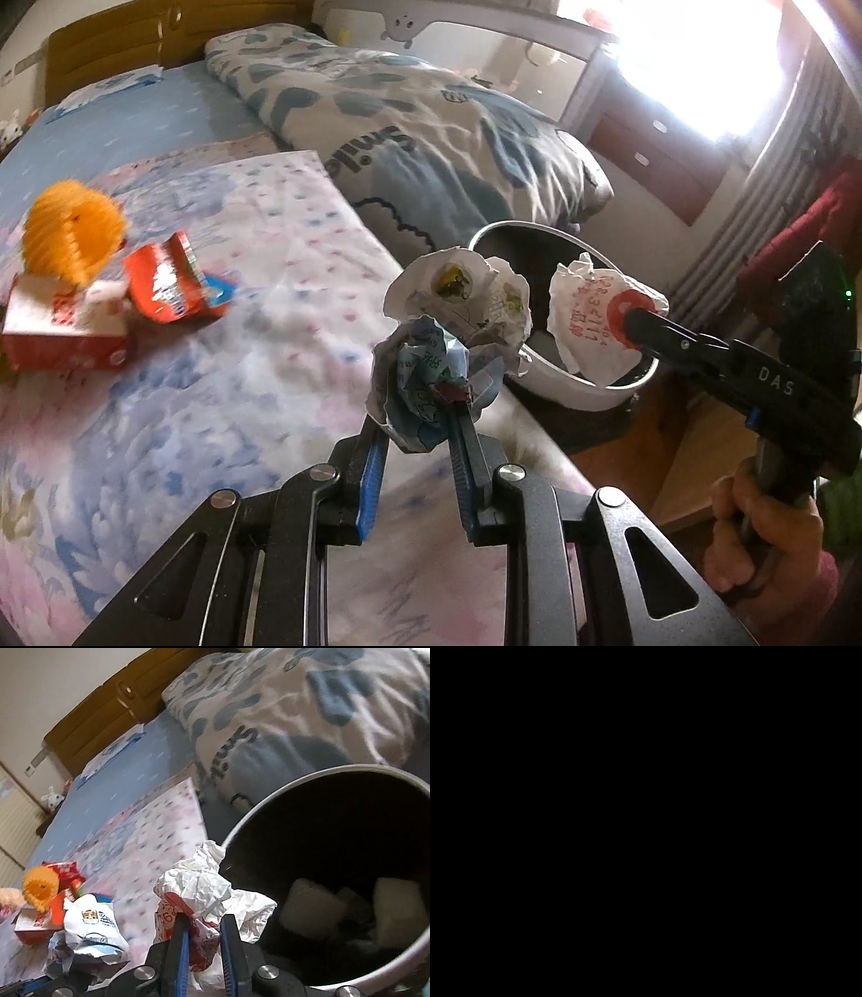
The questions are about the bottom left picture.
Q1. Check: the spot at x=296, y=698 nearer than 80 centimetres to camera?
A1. yes

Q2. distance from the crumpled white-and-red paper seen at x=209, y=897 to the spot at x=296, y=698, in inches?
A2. roughly 16.2 inches

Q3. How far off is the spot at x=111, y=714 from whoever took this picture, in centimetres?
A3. roughly 212.6 centimetres

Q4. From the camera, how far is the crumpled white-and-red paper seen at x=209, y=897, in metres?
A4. roughly 0.116 metres

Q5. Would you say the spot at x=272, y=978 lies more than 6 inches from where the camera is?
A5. no

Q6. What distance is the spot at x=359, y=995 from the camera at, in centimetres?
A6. roughly 5.8 centimetres

